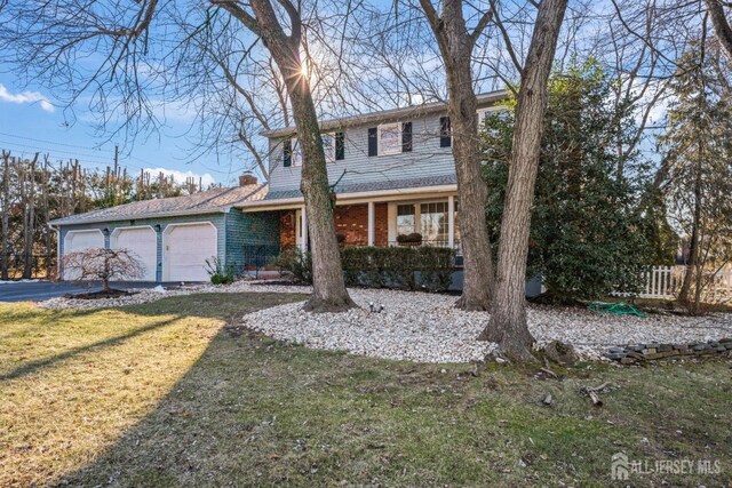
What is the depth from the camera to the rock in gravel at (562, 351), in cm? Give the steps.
Edges: (544, 346), (577, 359)
Physical span across the view ≈ 40.1 cm
Span in pixels = sqrt((577 - 544)^2 + (359 - 346)^2) = 35 px
Focal length ≈ 410 px
Distance = focal length * physical span / span in pixels = 410 * 40.1 / 35 = 469.7 cm
